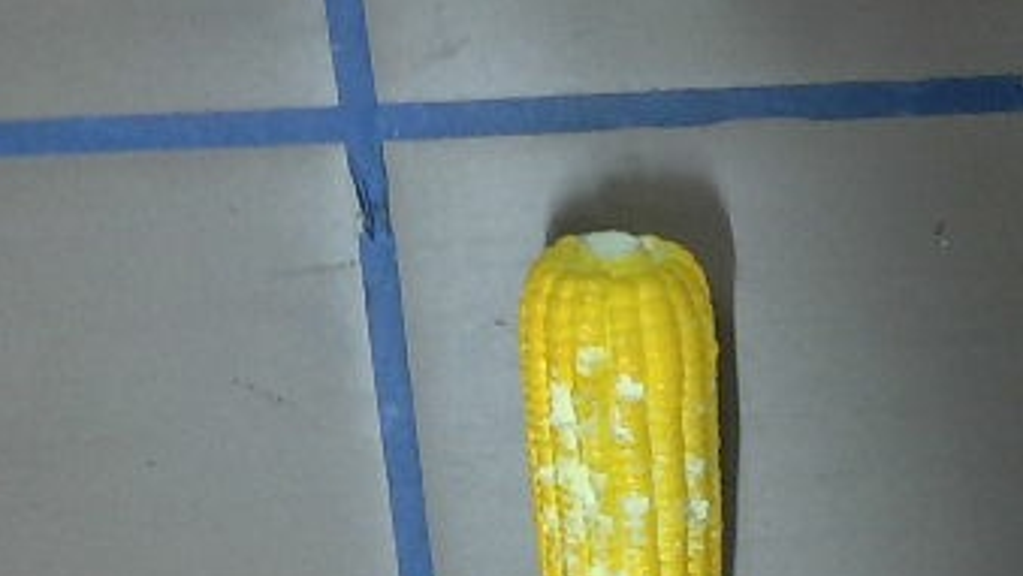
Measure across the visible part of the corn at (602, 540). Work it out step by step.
Actual size ~ 4.7 cm
Edges: (537, 542), (718, 537)
Size in the image = sqrt((718 - 537)**2 + (542 - 537)**2) = 181 px
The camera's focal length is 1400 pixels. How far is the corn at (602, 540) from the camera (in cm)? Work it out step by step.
Distance from the camera = focal length * actual size / size in the image = 1400 * 4.7 / 181 = 36.4 cm
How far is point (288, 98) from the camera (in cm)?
37.0
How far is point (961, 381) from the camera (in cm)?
39.3
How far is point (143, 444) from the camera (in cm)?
39.8
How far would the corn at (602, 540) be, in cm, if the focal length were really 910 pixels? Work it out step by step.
Distance from the camera = focal length * actual size / size in the image = 910 * 4.7 / 181 = 23.6 cm
